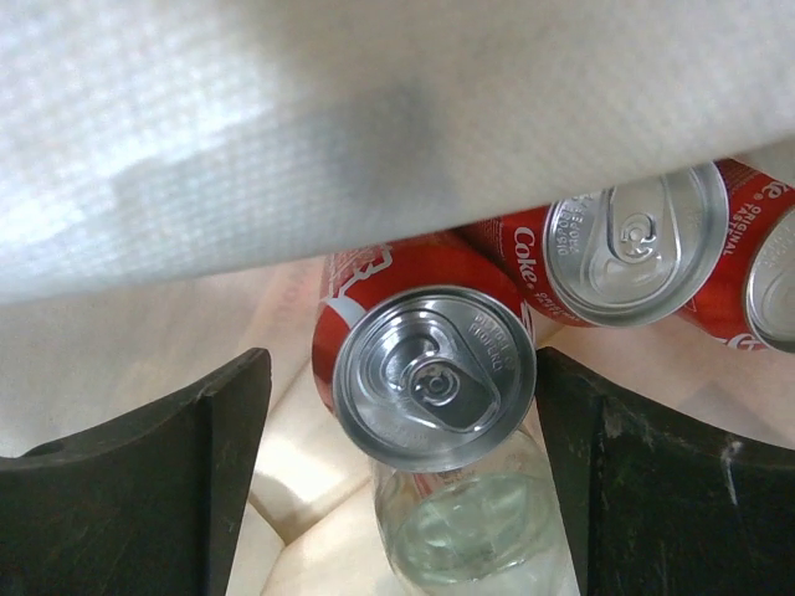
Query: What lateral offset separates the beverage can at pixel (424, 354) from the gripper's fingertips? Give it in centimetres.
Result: Right: 0.6 centimetres.
